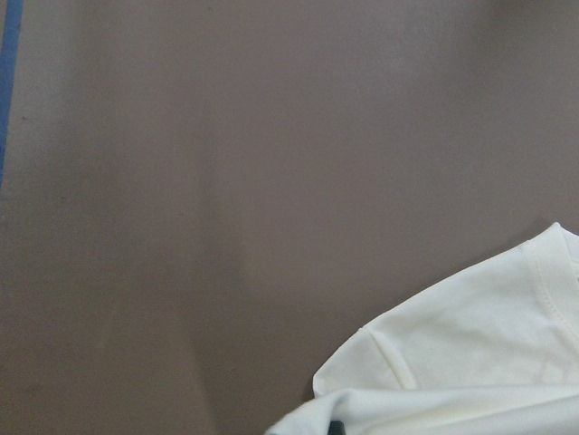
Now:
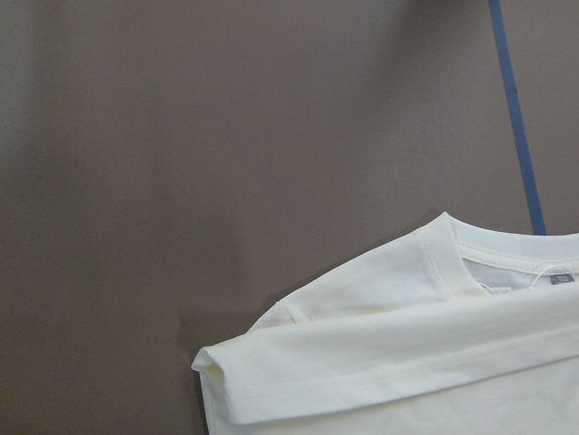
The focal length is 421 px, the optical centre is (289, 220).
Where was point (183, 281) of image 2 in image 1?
[249, 301]
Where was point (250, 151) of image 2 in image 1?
[324, 148]
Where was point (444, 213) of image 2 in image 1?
[556, 224]
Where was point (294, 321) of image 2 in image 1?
[383, 355]
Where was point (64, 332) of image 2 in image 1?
[113, 359]
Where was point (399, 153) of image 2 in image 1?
[499, 151]
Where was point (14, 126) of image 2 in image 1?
[55, 116]
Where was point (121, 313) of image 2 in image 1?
[178, 337]
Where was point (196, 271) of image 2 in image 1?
[265, 289]
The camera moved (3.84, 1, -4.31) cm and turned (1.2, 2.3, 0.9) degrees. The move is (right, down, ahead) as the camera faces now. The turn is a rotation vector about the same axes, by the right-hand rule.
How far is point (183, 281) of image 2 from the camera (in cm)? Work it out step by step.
In image 1: (249, 301)
Lens distortion: small
With the camera's turn undone = (249, 301) rotated by (-1.2, -2.3, -0.9) degrees = (233, 311)
Parallax in x = 233 - 183 = 50 px
Pixels from centre = 233 - 289 = -56 px
Depth = (focal length * move right - pixels from centre * move ahead) / parallax = (421 * 3.84 - (-56) * (-4.31)) / 50 = (1616.64 - 241.36) / 50 = 1375.28 / 50 = 27.5 cm
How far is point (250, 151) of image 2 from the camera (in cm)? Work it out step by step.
In image 1: (324, 148)
Lens distortion: small
With the camera's turn undone = (324, 148) rotated by (-1.2, -2.3, -0.9) degrees = (306, 157)
Parallax in x = 306 - 250 = 56 px
Pixels from centre = 306 - 289 = 17 px
Depth = (focal length * move right - pixels from centre * move ahead) / parallax = (421 * 3.84 - 17 * (-4.31)) / 56 = (1616.64 - (-73.27)) / 56 = 1689.91 / 56 = 30.2 cm
